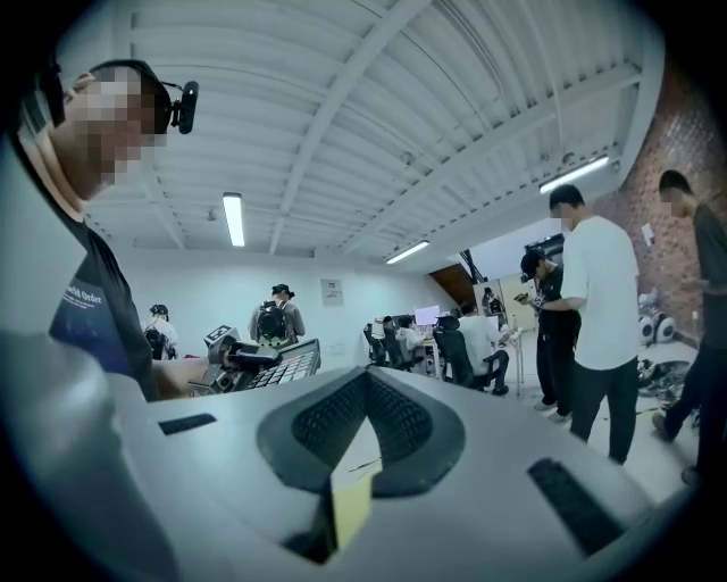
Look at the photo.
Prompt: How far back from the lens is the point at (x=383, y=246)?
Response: It's 159.5 in away.

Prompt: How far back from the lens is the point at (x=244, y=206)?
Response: It's 78.8 in away.

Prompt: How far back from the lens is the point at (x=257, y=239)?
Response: It's 114.1 in away.

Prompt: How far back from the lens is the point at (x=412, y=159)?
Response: It's 66.8 in away.

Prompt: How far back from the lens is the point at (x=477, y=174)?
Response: It's 75.0 in away.

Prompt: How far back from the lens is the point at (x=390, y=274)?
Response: It's 185.9 in away.

